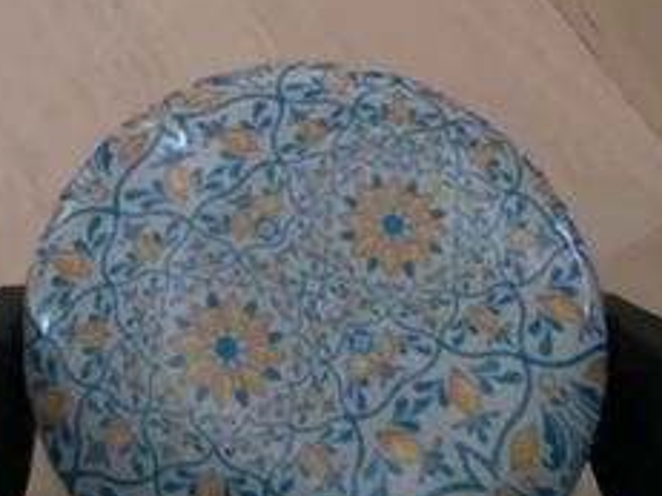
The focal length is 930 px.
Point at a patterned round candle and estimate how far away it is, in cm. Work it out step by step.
Position in the image: (319, 334)
Edge pixels: (30, 345), (603, 345)
Apparent size = 603 - 30 = 573 px
Actual size: about 6.0 cm
Distance from the camera = focal length * actual size / apparent size = 930 * 6.0 / 573 = 9.7 cm
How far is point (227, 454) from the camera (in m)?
0.092
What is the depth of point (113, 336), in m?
0.097
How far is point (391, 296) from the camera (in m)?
0.098
